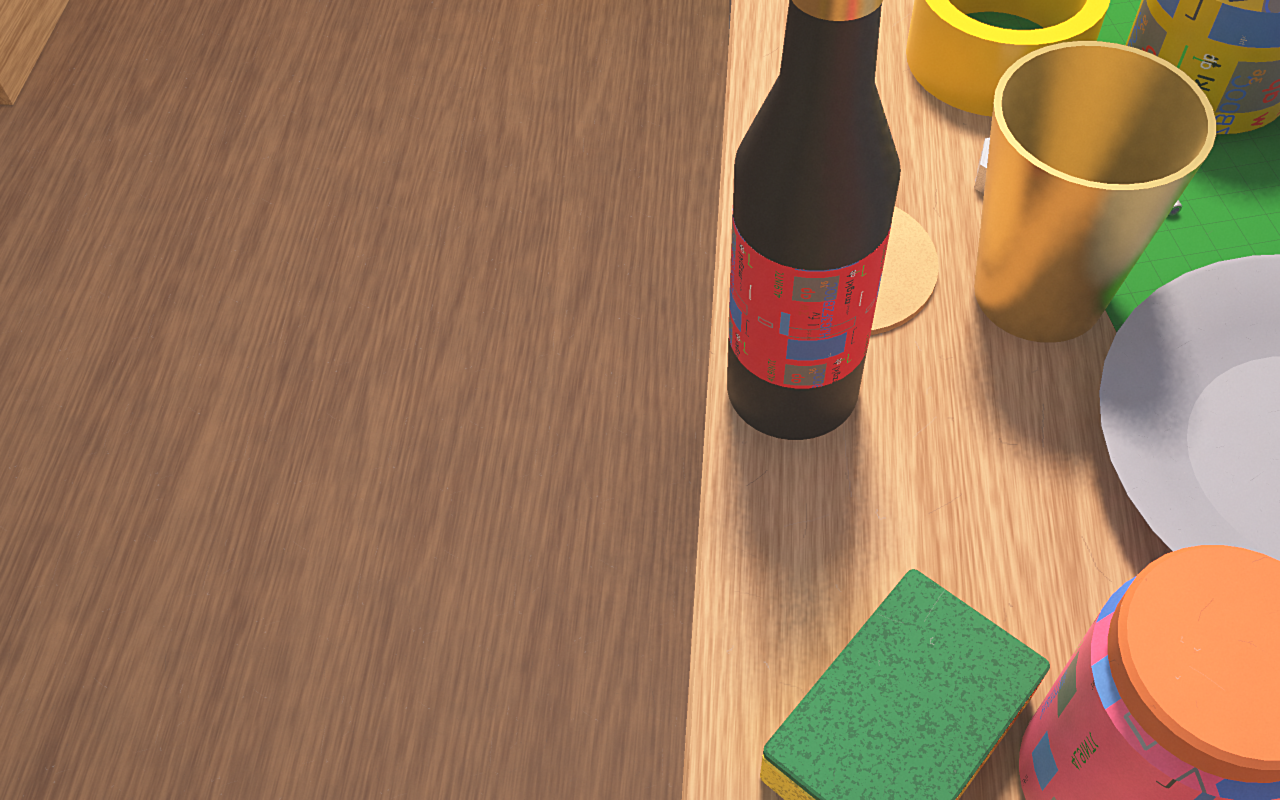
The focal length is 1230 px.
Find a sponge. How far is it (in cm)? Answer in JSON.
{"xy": [905, 704], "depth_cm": 43.8}
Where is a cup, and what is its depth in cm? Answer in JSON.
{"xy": [1063, 220], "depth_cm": 48.9}
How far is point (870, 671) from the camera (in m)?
0.446
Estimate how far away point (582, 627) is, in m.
1.479
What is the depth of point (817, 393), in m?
0.513
